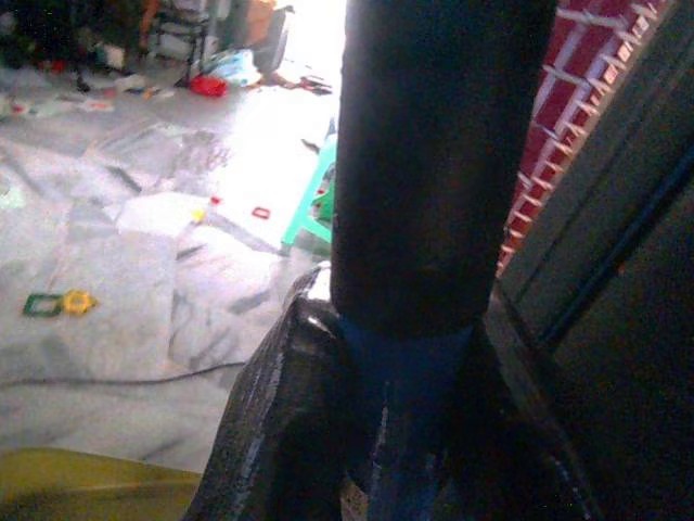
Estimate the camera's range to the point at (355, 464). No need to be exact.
approximately 8 cm
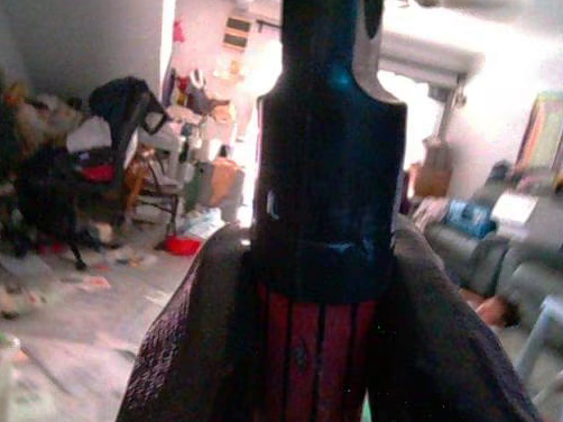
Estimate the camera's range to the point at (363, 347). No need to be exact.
approximately 7 cm
